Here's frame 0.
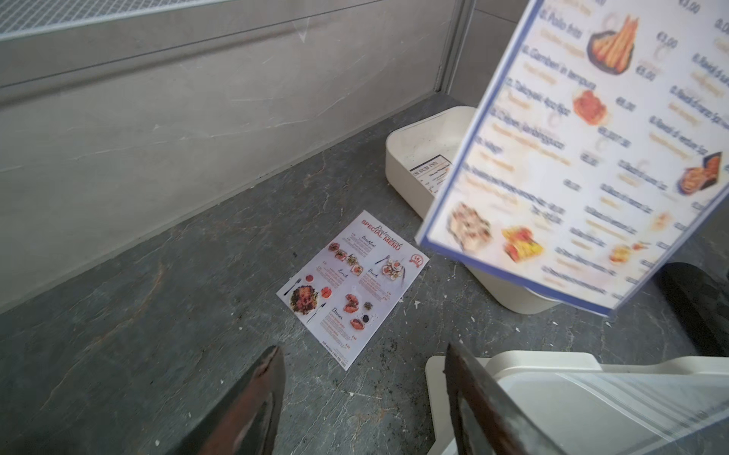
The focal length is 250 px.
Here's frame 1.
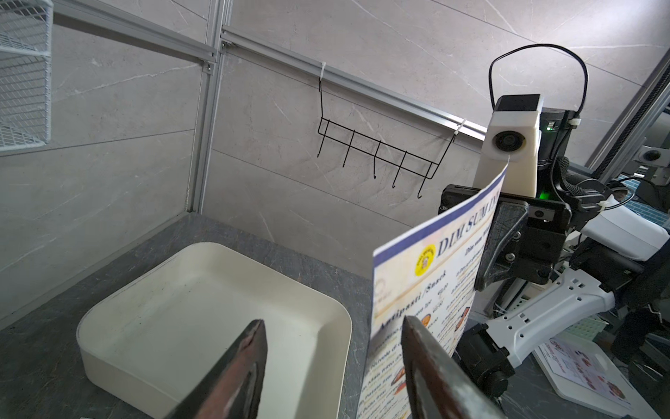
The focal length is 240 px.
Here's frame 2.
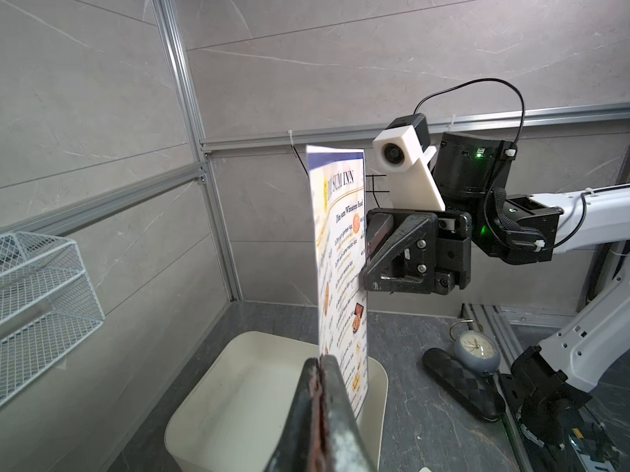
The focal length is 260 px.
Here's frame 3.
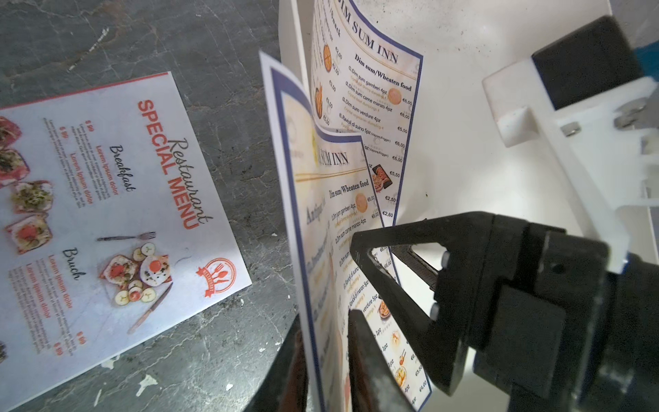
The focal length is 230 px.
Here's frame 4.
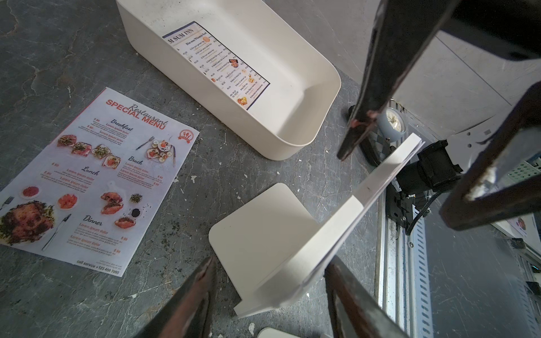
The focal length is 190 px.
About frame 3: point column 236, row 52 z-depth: 165 millimetres
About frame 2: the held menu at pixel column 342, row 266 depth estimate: 170 millimetres
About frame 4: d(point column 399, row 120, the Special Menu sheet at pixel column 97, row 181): 622 millimetres
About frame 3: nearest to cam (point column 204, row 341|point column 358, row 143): Point column 204, row 341
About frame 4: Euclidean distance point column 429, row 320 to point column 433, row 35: 491 millimetres
